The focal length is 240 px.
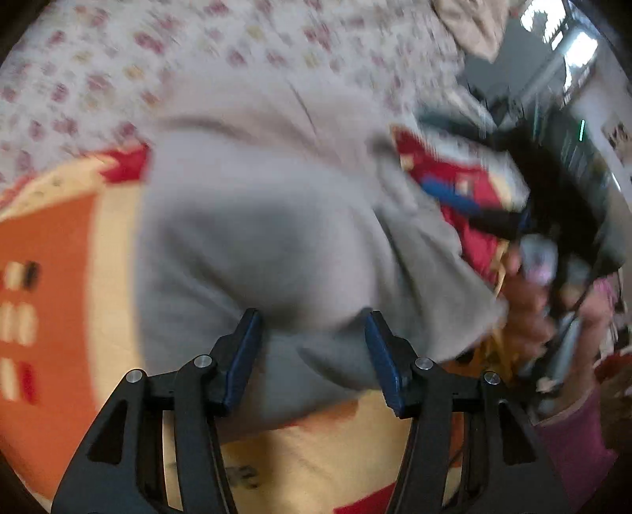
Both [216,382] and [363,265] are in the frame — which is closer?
[216,382]

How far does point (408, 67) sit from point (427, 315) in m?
0.516

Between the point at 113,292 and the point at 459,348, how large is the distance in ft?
0.778

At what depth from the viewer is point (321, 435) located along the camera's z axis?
0.447 feet

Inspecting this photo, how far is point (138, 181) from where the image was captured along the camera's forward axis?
211 millimetres

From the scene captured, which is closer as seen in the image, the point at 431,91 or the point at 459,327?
the point at 459,327

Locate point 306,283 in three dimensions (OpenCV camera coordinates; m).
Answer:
(-0.003, 0.012, 0.124)

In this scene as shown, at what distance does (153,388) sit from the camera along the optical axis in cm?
6.2

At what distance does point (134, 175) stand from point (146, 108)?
92mm

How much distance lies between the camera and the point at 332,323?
120mm

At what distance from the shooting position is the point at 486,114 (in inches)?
18.29

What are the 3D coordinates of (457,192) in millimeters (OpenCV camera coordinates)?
(135, -63, 194)

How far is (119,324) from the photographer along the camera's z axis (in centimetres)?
12.8

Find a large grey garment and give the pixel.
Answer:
[277, 222]

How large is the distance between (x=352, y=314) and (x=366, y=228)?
5.0cm

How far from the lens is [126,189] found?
7.90 inches

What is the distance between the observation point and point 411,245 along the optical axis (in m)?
0.139

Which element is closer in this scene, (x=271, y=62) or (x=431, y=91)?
(x=271, y=62)
